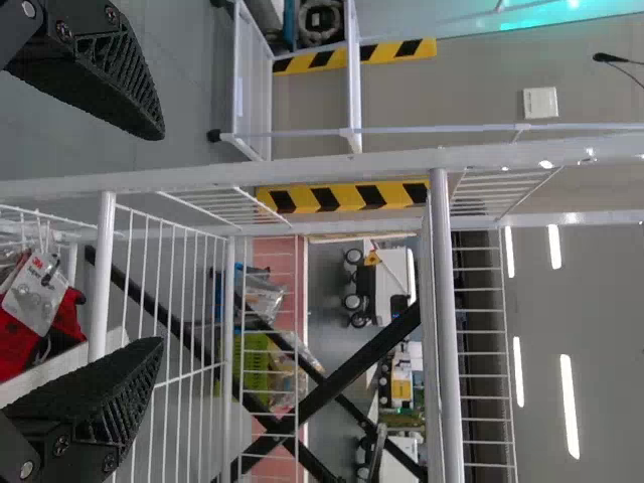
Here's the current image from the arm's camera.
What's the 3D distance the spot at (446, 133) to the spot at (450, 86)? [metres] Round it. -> I get 0.2 meters.
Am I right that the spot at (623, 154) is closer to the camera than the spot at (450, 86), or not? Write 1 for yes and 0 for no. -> 1
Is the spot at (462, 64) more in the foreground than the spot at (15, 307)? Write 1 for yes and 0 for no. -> 0
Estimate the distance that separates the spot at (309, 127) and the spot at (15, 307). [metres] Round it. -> Best guess: 1.4 meters.
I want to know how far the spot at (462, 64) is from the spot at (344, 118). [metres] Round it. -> Estimated: 0.5 meters.
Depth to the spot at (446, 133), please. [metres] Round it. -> 1.5 meters, roughly.
